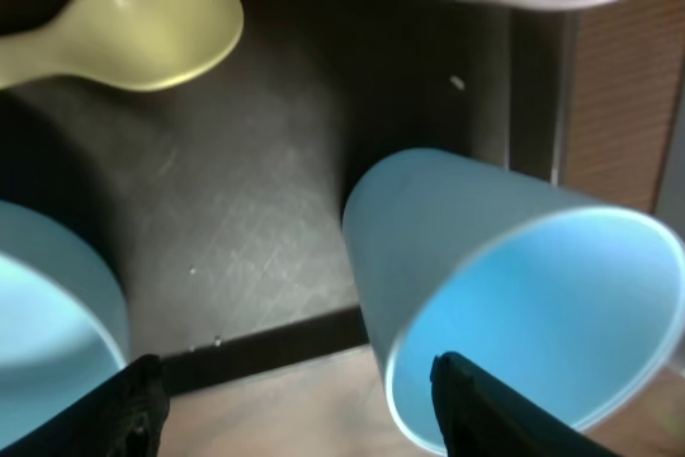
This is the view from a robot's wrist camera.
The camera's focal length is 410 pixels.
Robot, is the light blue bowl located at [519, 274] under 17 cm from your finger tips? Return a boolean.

true

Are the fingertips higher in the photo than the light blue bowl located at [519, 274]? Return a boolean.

false

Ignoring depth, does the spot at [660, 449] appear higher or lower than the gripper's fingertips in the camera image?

lower

